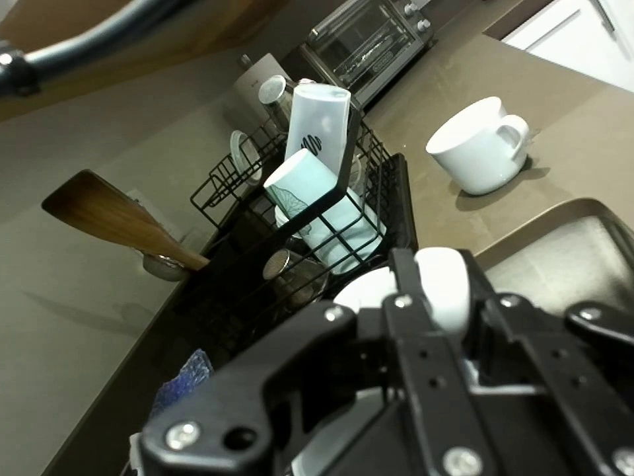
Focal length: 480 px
What's the minimum gripper opening that fits around the white mug at (477, 144)? Something like 88 millimeters.
How far away from the viewer does the black dish rack at (233, 305) sit? 599 millimeters.
What's the depth of the white handle at (512, 121) in this frame? About 466 millimeters.
